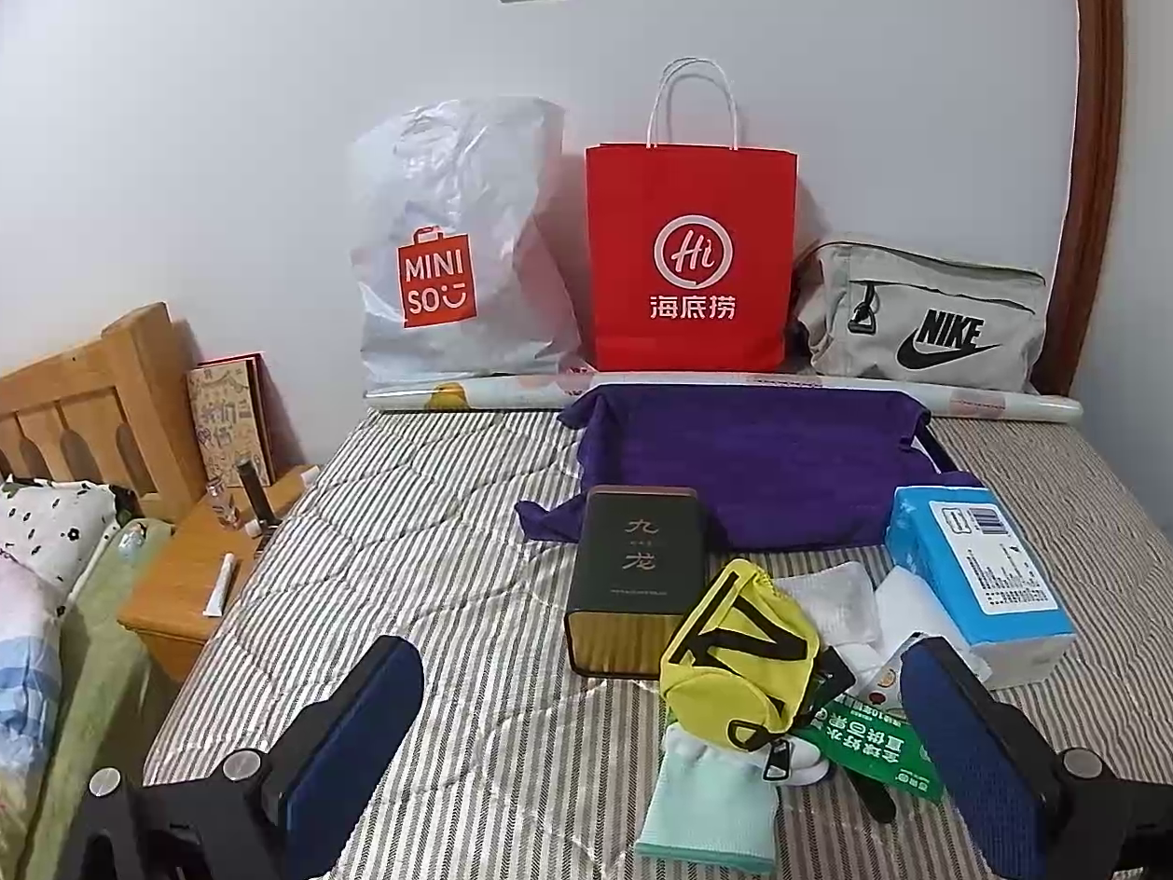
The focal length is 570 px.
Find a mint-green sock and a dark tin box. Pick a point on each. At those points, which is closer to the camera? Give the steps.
Mint-green sock: at (710, 810), depth ≈ 25.3 cm
Dark tin box: at (637, 577), depth ≈ 32.5 cm
Depths: 25.3 < 32.5
Closer: mint-green sock
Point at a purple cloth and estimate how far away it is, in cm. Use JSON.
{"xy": [765, 456], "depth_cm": 54.3}
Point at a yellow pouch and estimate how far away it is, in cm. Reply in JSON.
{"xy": [738, 670], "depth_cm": 27.9}
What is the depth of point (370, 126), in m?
0.568
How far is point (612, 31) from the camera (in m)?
0.532
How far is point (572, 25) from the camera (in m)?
0.524
